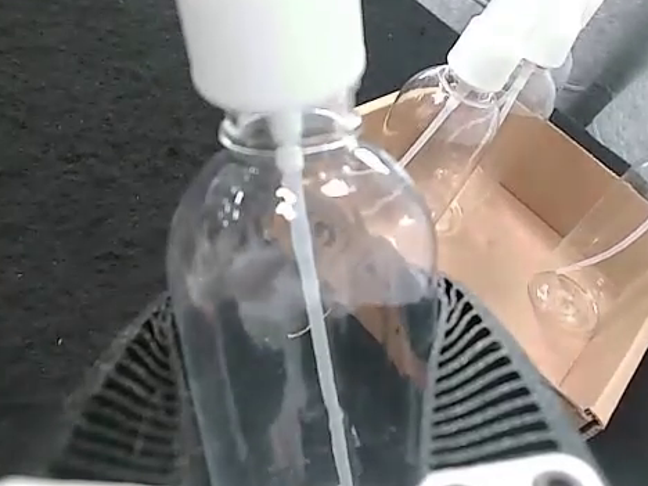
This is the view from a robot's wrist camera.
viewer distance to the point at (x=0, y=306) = 22.4cm
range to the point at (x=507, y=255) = 32.6cm
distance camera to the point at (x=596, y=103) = 59.9cm
